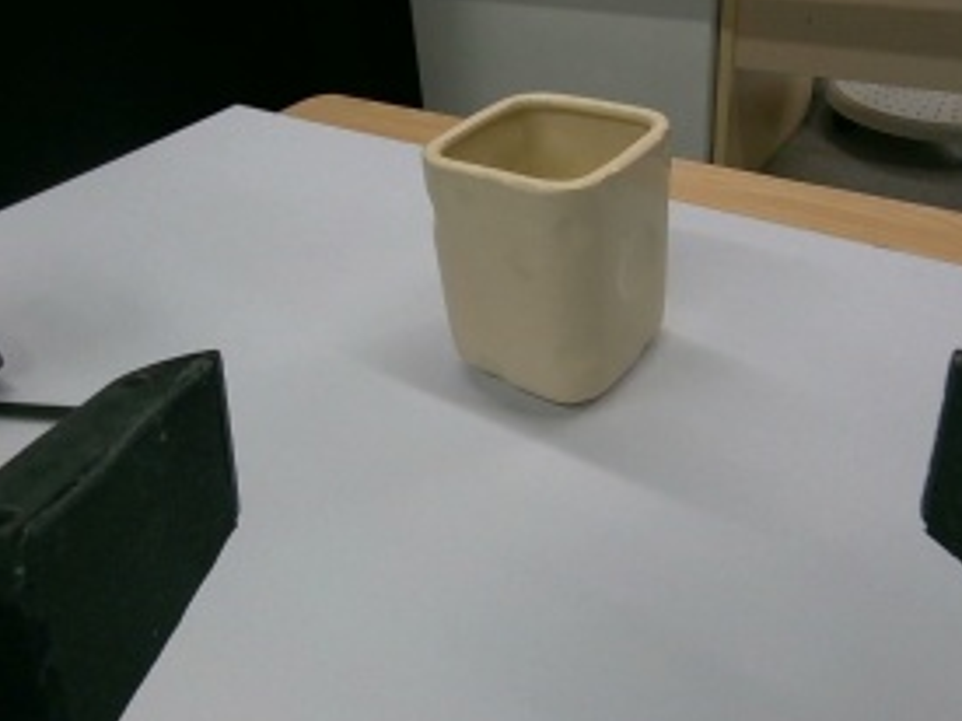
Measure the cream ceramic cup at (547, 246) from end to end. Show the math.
Real size ≈ 13.2 cm
Endpoints: (547, 96), (547, 397)
Size in pixels = 397 - 96 = 301 px
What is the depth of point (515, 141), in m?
0.341
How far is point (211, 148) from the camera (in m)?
0.612
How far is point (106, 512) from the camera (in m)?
0.066
